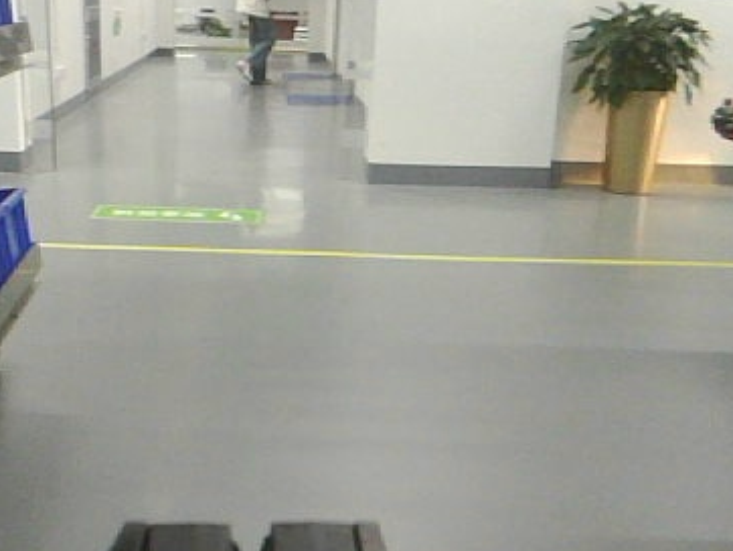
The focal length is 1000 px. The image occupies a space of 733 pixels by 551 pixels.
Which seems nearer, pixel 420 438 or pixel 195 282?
pixel 420 438

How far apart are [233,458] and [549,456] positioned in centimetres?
70.2

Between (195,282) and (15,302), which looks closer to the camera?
(15,302)

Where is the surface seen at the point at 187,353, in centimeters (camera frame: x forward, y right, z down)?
(274.5, -49.6, 21.8)

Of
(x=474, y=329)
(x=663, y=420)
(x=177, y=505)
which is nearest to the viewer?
(x=177, y=505)

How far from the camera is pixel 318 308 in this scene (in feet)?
10.515

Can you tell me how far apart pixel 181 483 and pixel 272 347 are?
2.762 ft

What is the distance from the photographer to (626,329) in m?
3.172

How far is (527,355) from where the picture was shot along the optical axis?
9.516 ft

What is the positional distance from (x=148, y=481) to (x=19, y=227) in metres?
0.669

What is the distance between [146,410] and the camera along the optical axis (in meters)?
2.359

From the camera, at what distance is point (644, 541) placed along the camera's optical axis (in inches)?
77.66

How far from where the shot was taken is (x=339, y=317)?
3.126 m

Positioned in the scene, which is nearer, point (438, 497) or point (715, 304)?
point (438, 497)

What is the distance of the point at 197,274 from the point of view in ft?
11.436

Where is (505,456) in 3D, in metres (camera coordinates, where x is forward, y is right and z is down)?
(2.270, 0.305, 0.403)

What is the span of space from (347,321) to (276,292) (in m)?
0.347

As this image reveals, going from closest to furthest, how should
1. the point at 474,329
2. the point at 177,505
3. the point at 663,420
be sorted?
the point at 177,505 < the point at 663,420 < the point at 474,329

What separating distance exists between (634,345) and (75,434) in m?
1.657

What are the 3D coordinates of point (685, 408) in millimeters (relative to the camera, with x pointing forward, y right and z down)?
(2614, 784, 332)

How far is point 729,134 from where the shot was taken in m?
2.544

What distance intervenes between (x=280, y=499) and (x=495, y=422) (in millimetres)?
665

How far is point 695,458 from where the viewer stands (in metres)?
2.341
